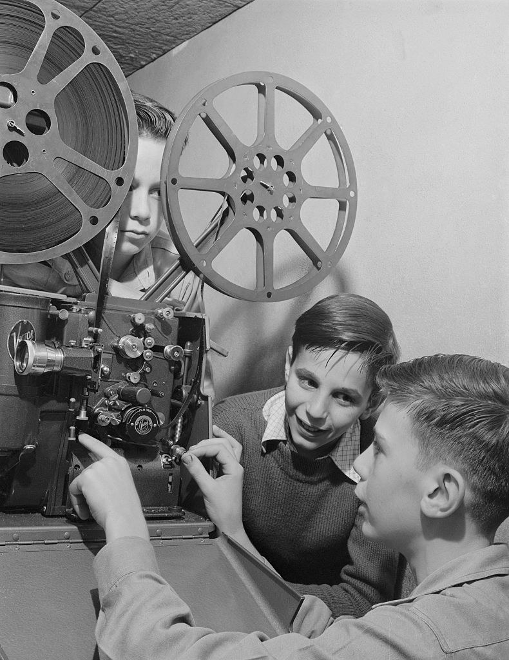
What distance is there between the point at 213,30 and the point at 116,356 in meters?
1.76

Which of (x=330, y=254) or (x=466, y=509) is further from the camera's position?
(x=330, y=254)

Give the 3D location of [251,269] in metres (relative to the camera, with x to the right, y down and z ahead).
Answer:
(-0.01, -0.21, 2.35)

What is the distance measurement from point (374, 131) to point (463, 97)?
30cm

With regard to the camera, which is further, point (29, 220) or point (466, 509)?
point (29, 220)

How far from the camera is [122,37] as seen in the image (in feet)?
8.88

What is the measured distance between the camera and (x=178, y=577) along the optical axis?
1.07 m

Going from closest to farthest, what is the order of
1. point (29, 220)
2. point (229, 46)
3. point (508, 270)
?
point (29, 220), point (508, 270), point (229, 46)

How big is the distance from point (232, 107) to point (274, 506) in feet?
4.93

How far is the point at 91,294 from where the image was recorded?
120cm

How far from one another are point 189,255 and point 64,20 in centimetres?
48

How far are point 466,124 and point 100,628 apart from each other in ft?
4.48

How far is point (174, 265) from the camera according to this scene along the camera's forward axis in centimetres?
140

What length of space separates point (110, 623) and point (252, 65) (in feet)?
6.47

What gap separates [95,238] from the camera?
4.55ft

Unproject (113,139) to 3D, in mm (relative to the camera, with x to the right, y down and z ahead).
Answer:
(-267, -359, 1282)

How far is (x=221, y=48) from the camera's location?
2502mm

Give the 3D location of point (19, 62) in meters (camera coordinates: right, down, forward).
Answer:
(-0.41, -0.46, 1.18)

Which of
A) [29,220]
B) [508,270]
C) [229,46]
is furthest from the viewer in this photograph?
[229,46]

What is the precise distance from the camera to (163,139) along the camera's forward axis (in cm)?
150

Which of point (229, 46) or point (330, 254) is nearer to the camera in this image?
point (330, 254)

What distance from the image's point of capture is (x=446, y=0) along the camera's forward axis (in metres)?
1.70

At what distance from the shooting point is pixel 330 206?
2031 mm
